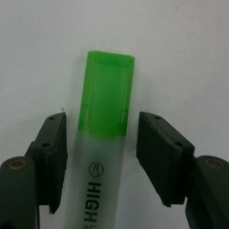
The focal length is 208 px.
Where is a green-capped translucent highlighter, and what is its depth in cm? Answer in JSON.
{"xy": [103, 138], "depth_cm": 8.9}
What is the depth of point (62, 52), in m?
0.11
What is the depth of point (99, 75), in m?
0.09
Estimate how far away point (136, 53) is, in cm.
11.3
